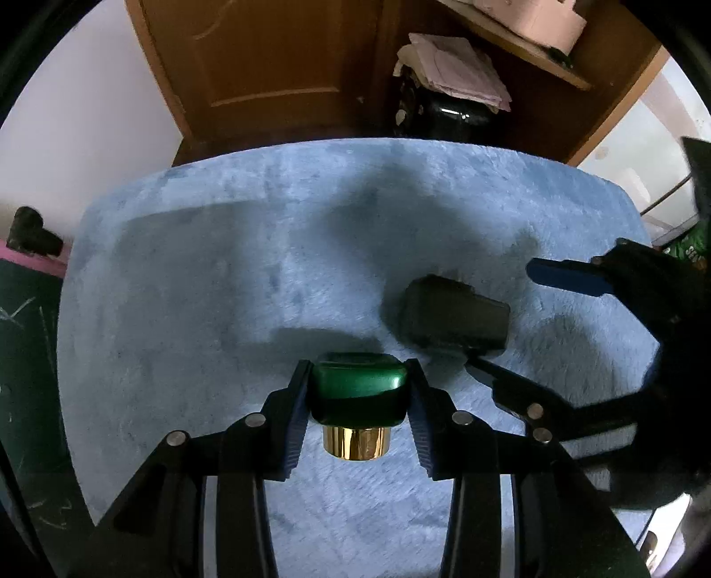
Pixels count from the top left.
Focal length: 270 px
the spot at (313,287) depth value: 15.5 centimeters
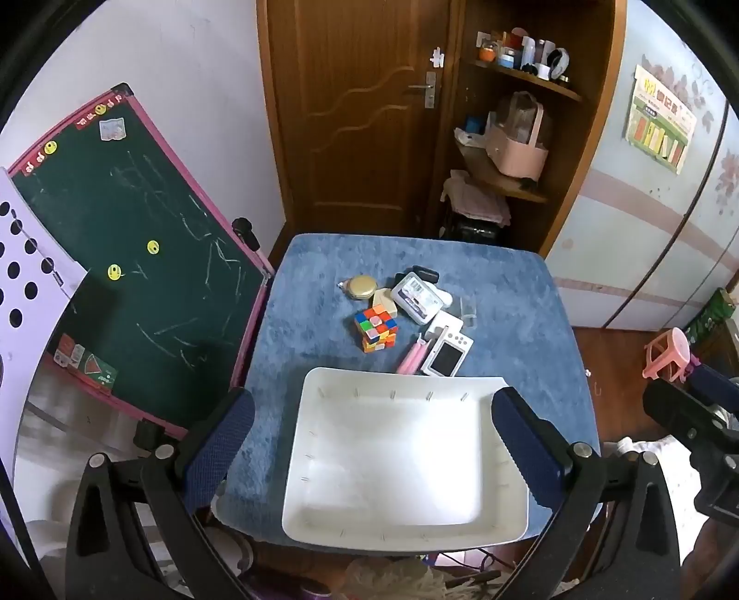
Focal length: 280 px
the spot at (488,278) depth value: 60.0 centimeters
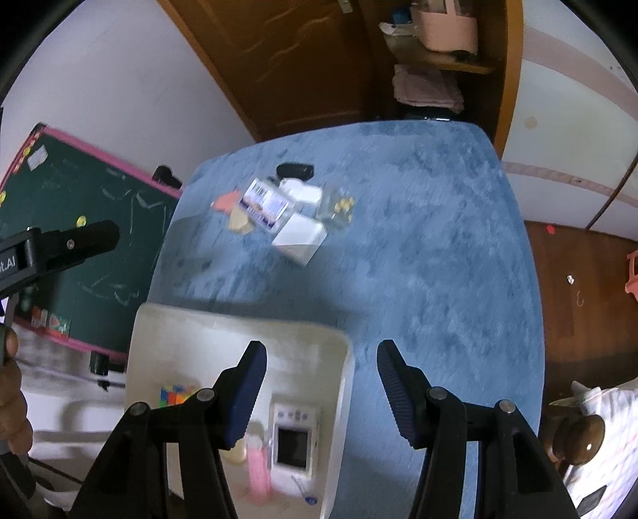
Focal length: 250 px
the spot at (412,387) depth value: 7.7 centimeters
